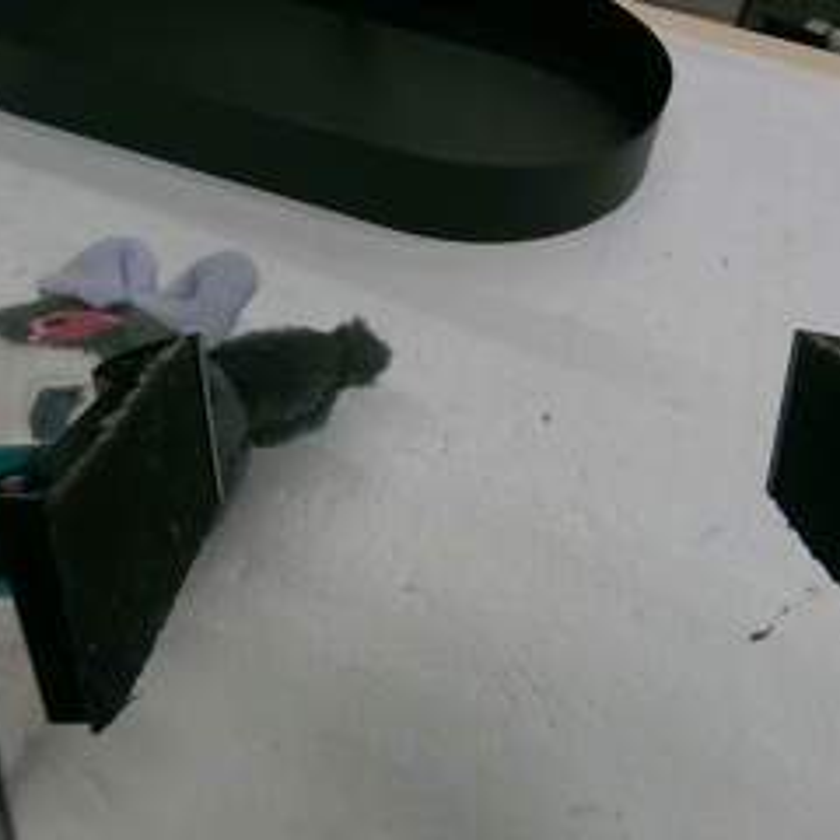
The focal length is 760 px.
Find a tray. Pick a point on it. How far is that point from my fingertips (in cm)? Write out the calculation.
Where the fingertips would meet: at (493, 463), depth ≈ 11.2 cm
Tray: at (453, 120), depth ≈ 30.2 cm
Ahead = object depth - fingertip depth = 30.2 - 11.2 = 19.0 cm
Right of the fingertips ≈ -0.1 cm
Down from the fingertips ≈ -12.5 cm
Straight-line distance = √(ahead² + right² + down²) = √(19.0² + (-0.1)² + (-12.5)²) = 22.7 cm
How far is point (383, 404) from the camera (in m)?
0.209
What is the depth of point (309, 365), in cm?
16.8
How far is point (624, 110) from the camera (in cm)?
30.9
